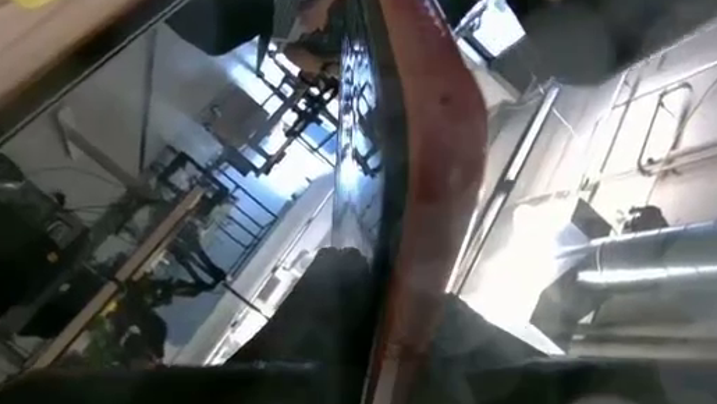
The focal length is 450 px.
Q1. How far is the surface at (547, 174) from the surface at (655, 226)?
A1. roughly 0.84 m

Q2. Of the surface at (655, 226) and the surface at (148, 141), which one is farther from the camera?
A2. The farther one is the surface at (148, 141).

Q3. Depth difference? the surface at (547, 174) vs. the surface at (9, 173).
A3. Close to 3.19 m.

Q4. Estimate how far from the lens the surface at (494, 269) is.
A4. It's 3.21 m away.

